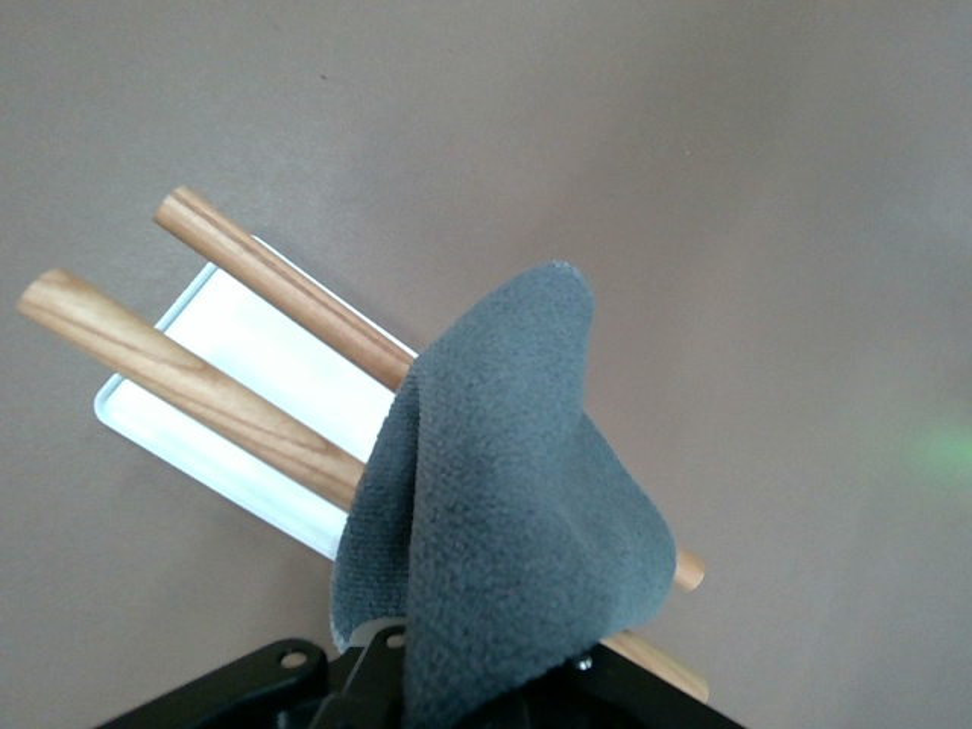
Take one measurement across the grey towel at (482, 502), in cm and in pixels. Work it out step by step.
Actual size ≈ 7.3 cm
Endpoints: (410, 369), (567, 658)
Apparent size = √((567 - 410)² + (658 - 369)²) = 329 px
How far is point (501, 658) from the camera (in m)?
0.106
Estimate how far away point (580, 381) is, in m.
0.147
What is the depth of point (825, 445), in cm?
40.1
